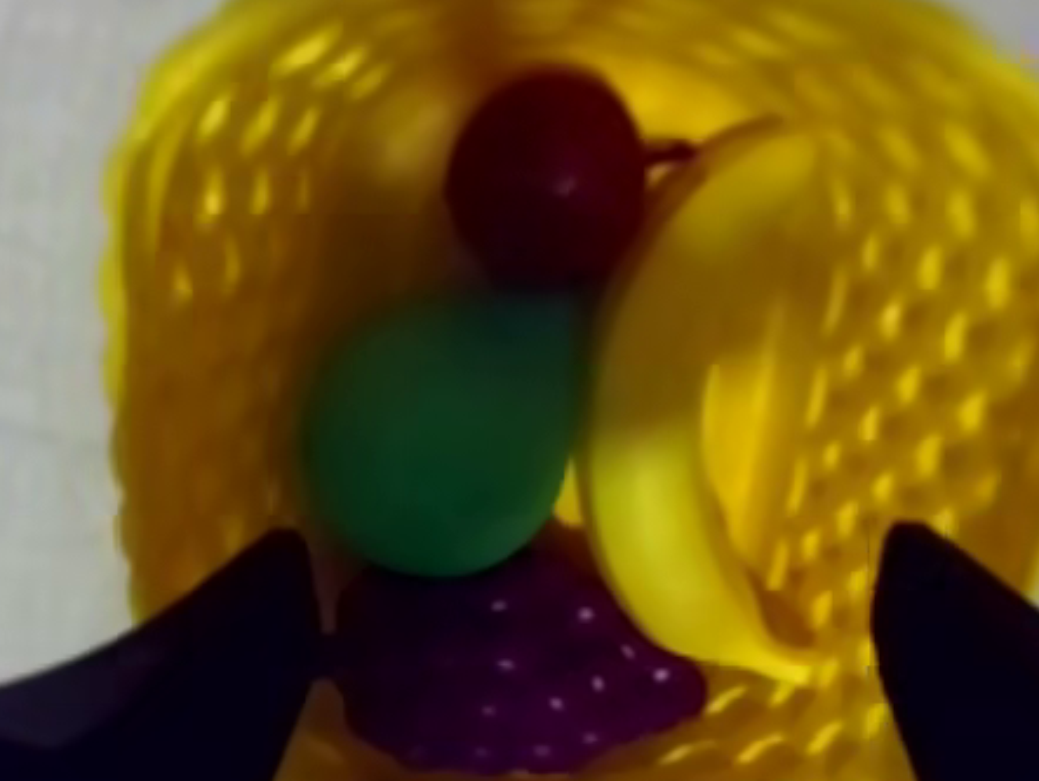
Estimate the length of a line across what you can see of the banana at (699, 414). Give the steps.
Actual size ≈ 12.8 cm
Endpoints: (698, 161), (700, 660)
Size in pixels = √((700 - 698)² + (660 - 161)²) = 499 px
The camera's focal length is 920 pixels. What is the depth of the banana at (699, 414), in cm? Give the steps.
Distance = focal length · actual size / size in pixels = 920 · 12.8 / 499 = 23.6 cm
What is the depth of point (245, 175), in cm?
14.5
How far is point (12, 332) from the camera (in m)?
0.207
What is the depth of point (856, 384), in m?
0.236
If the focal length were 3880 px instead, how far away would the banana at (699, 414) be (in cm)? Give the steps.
Distance = focal length · actual size / size in pixels = 3880 · 12.8 / 499 = 99.5 cm
